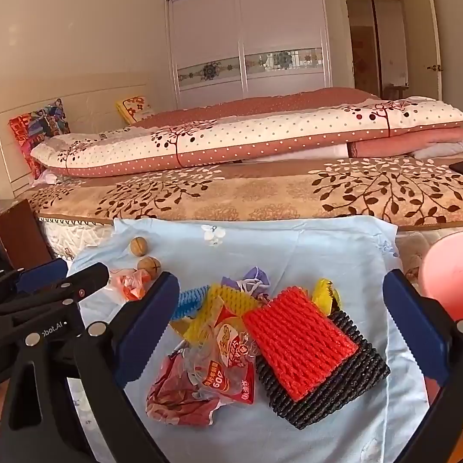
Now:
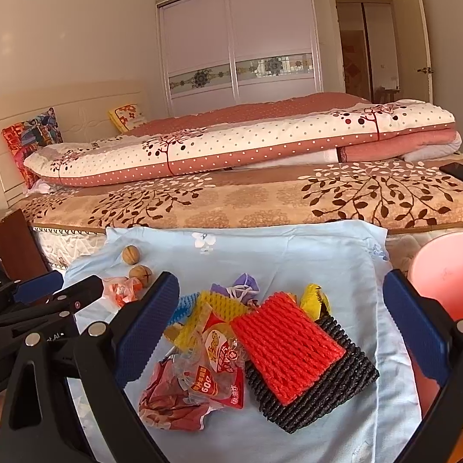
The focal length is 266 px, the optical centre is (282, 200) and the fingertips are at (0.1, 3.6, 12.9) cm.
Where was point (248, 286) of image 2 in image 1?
[258, 280]
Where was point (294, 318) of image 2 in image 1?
[307, 313]
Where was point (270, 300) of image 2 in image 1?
[283, 295]
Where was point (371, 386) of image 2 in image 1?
[382, 382]
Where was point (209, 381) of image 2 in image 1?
[221, 376]
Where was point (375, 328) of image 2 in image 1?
[385, 325]
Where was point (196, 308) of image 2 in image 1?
[207, 301]
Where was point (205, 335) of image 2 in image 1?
[217, 329]
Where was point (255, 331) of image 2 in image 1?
[267, 326]
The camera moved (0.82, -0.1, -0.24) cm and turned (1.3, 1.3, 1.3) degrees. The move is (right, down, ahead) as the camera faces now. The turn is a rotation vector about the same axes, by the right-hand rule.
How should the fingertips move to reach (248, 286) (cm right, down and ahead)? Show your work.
Match in image 1: (258, 280)
Lens distortion: small
Corrected for the turn = (258, 280) rotated by (-1.3, -1.3, -1.3) degrees = (254, 287)
Parallax in x = 254 - 248 = 6 px, too small to triangulate
Estimated depth ≈ 31.7 cm
Right of the camera ≈ -4.2 cm
Down from the camera ≈ 10.8 cm
From the fingertips = (right, down, depth) - fingertips = (-4.2, 10.8, 31.7) - (0.1, 3.6, 12.9) = (-4.3, 7.2, 18.8) cm
Is that point where the fingertips would close? no
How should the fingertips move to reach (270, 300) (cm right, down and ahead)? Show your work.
Match in image 1: (283, 295)
Lens distortion: small
Corrected for the turn = (283, 295) rotated by (-1.3, -1.3, -1.3) degrees = (279, 302)
Parallax in x = 279 - 270 = 9 px, too small to triangulate
Estimated depth ≈ 23.1 cm
Right of the camera ≈ -1.1 cm
Down from the camera ≈ 9.2 cm
From the fingertips = (right, down, depth) - fingertips = (-1.1, 9.2, 23.1) - (0.1, 3.6, 12.9) = (-1.2, 5.6, 10.2) cm
Is that point where the fingertips would close? no
